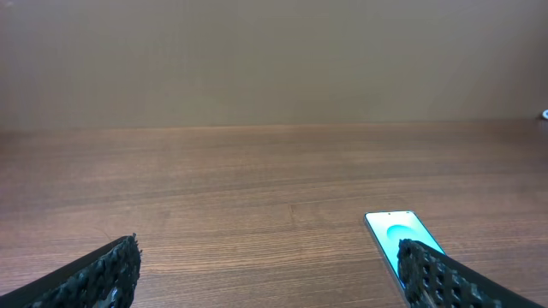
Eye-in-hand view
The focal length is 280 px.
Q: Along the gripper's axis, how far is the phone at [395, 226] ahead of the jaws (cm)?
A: 19.9 centimetres along the approach axis.
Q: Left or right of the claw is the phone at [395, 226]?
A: Hmm, right.
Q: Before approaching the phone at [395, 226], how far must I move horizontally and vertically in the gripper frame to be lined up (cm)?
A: Shift 15.0 centimetres to the right and 15.9 centimetres down.
